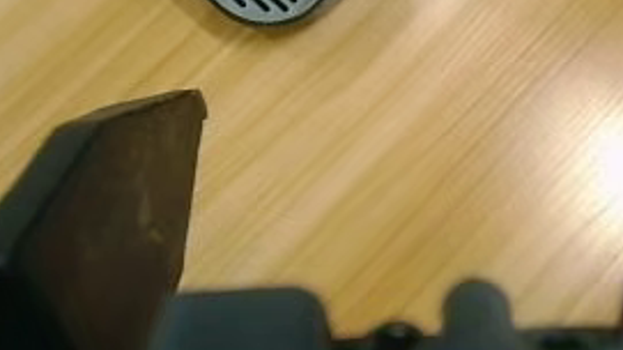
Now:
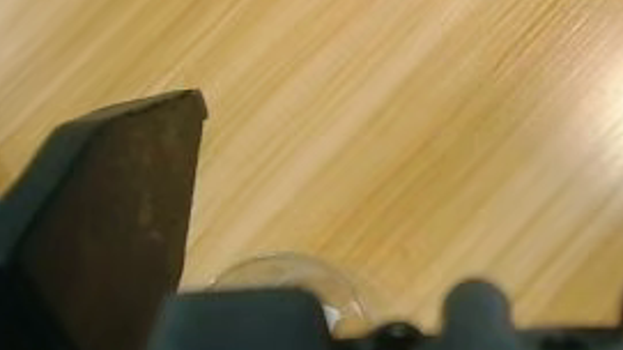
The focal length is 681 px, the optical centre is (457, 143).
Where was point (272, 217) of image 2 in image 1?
out of view
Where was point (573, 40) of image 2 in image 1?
[510, 168]
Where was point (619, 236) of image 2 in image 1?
out of view
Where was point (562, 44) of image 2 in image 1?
[498, 173]
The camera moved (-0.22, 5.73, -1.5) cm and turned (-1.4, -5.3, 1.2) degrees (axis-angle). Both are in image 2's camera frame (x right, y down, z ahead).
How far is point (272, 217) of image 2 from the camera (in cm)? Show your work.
Match in image 1: out of view, so can't triangulate
Depth: about 34.2 cm
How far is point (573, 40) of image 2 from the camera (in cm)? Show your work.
Match in image 1: (510, 168)
Lens distortion: small
Without the rotation = (510, 168) rotated by (1.4, 5.3, -1.2) degrees = (574, 150)
Shift in y = 150 - 40 = 110 px
Pixels from centre = 150 - 143 = 7 px
Depth = (focal length * move down - pixels from centre * move ahead) / shift = (681 * 5.73 - 7 * (-1.5)) / 110 = (3902.13 - (-10.5)) / 110 = 3912.63 / 110 = 35.6 cm
